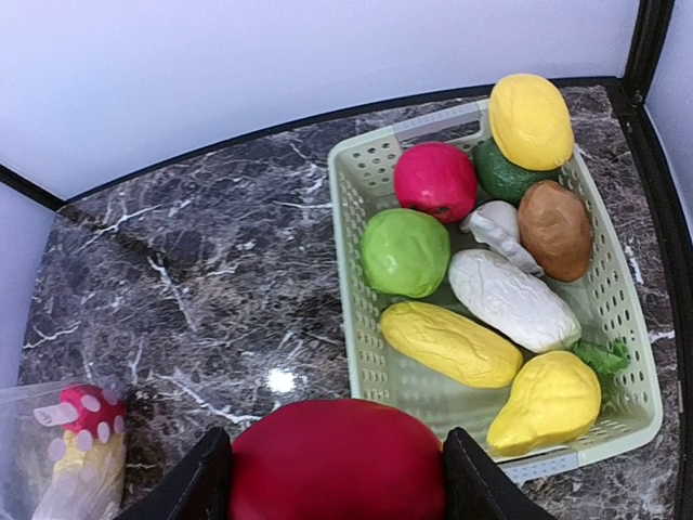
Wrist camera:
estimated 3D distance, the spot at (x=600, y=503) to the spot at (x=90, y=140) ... 87.4 centimetres
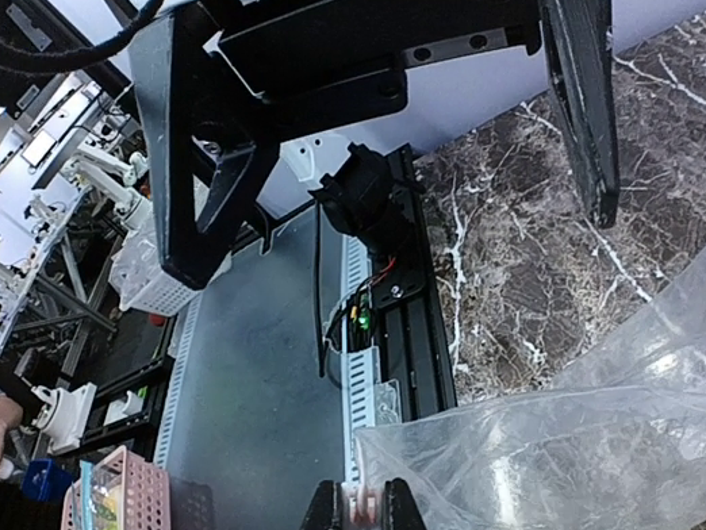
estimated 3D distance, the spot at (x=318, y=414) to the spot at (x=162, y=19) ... 45.4 centimetres
